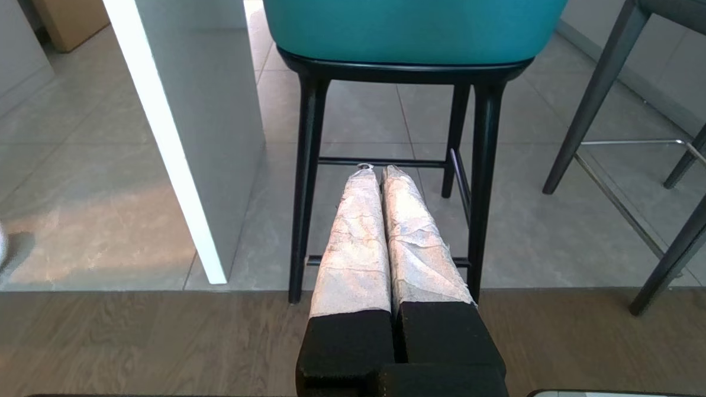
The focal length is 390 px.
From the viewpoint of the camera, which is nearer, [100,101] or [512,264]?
[512,264]

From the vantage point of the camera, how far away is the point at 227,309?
0.84m

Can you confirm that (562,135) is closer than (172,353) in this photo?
No

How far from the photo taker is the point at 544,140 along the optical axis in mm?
1377

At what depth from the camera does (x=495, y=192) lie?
116.1 centimetres

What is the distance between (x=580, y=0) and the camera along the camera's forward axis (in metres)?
1.95

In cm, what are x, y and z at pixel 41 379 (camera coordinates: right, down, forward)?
(-59.7, 34.7, 71.2)

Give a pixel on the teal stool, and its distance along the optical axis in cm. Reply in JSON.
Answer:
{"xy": [414, 25], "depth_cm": 44.1}

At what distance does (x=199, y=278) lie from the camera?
35.08 inches

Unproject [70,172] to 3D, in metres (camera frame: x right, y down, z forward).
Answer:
(-0.884, -0.082, 1.172)

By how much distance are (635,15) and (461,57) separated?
60.3 centimetres

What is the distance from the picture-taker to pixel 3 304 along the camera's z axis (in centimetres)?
82.7

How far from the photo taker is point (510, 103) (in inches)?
62.11

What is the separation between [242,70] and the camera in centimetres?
101.2

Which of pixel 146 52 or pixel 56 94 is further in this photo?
pixel 56 94

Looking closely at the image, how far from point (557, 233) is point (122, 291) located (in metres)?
1.10

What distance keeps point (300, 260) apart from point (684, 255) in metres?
0.74

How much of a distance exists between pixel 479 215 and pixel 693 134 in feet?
4.02
